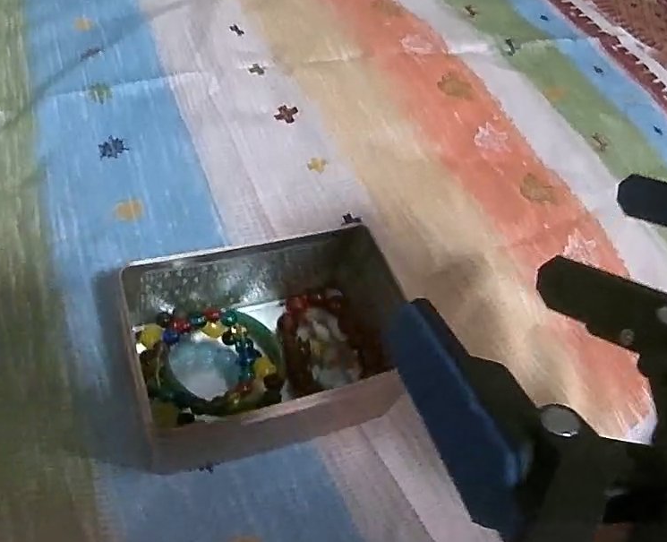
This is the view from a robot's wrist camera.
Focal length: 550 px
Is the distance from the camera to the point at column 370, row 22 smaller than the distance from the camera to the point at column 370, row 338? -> No
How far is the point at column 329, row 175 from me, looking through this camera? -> 40.6cm
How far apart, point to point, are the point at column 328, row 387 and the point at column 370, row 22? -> 39.8cm
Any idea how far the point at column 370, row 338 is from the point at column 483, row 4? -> 52.8cm
